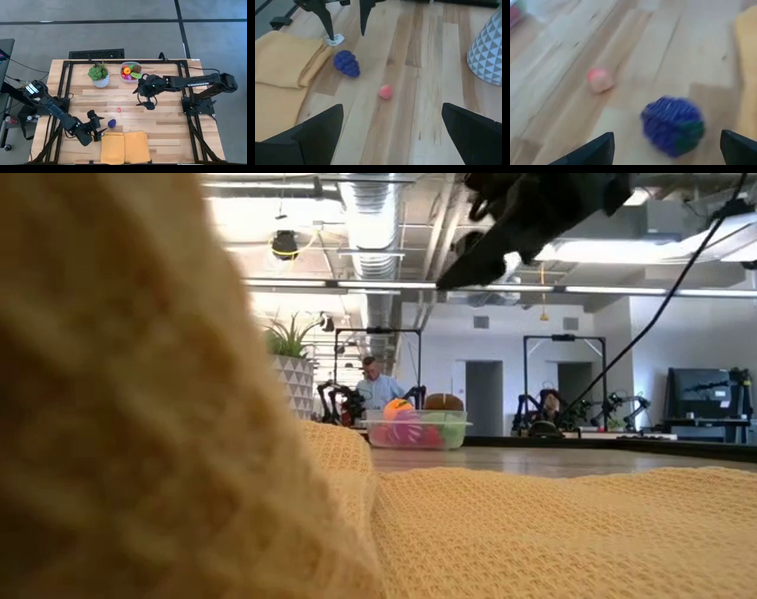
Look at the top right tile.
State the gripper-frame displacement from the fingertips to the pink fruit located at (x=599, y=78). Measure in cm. left: 6.5, up: 1.3 and forward: 11.1
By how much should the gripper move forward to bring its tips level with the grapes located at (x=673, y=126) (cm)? 2.8
